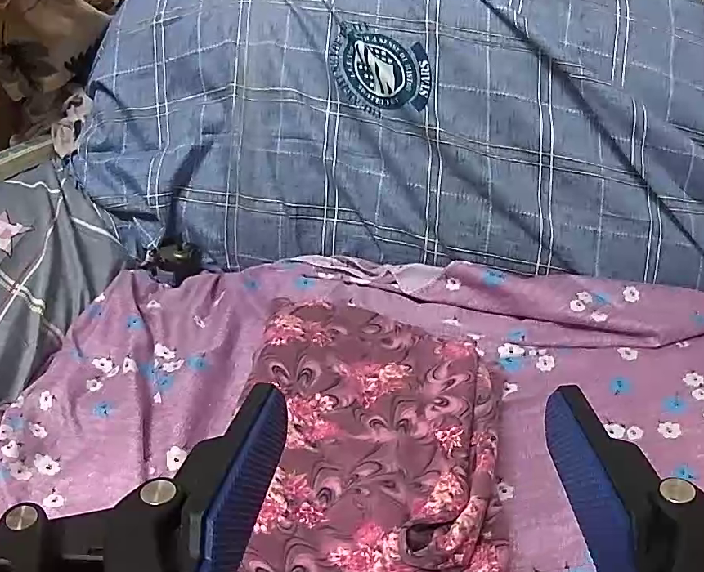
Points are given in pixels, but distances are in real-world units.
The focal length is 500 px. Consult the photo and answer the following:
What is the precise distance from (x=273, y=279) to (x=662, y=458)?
509mm

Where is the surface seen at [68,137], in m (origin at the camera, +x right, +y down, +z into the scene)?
(-0.496, -0.244, 0.741)

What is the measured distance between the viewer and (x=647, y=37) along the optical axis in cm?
54.6

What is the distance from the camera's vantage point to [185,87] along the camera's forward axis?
27.28 inches

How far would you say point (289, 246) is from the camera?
2.261 feet

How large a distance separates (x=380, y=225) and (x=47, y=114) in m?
0.653

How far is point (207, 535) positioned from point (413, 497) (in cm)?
30.0

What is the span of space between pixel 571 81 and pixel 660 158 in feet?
0.511

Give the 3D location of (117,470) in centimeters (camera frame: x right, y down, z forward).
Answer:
(-20.9, 16.2, 38.8)

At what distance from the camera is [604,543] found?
0.070 meters

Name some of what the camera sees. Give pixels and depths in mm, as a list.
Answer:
- blue plaid quilt [484, 126]: 607 mm
- grey star-print cloth [2, 256]: 538 mm
- purple flowered sheet [688, 420]: 409 mm

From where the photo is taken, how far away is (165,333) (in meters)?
0.558

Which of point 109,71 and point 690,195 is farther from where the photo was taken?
point 109,71

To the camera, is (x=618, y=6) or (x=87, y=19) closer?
(x=618, y=6)

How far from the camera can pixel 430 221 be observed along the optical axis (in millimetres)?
642

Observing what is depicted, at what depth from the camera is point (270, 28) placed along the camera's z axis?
647 millimetres

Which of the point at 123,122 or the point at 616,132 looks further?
the point at 123,122

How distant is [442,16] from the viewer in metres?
0.599
